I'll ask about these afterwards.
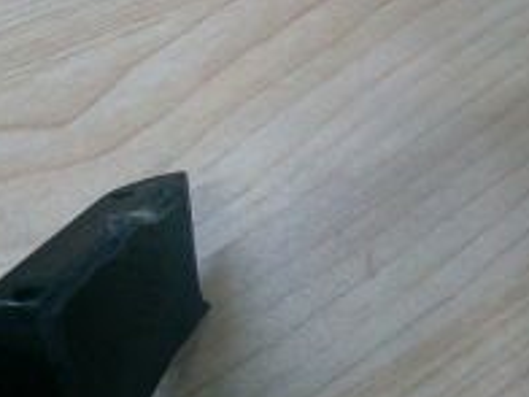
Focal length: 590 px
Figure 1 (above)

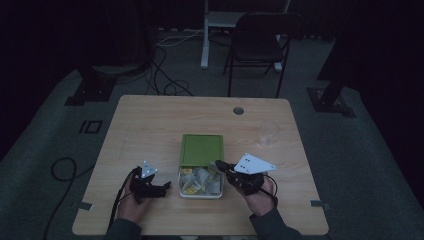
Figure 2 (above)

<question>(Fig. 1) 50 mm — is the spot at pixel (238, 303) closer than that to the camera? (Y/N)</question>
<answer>N</answer>
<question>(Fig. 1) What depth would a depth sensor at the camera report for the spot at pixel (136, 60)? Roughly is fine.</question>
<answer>156 mm</answer>
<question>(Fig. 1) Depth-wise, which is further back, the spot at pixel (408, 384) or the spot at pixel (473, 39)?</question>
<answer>The spot at pixel (473, 39)</answer>
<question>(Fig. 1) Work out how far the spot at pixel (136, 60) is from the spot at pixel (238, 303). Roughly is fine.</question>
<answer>68 mm</answer>
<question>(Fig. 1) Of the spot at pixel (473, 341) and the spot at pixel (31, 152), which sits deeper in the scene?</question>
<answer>The spot at pixel (31, 152)</answer>
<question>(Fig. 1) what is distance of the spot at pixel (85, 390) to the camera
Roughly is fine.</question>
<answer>77 mm</answer>
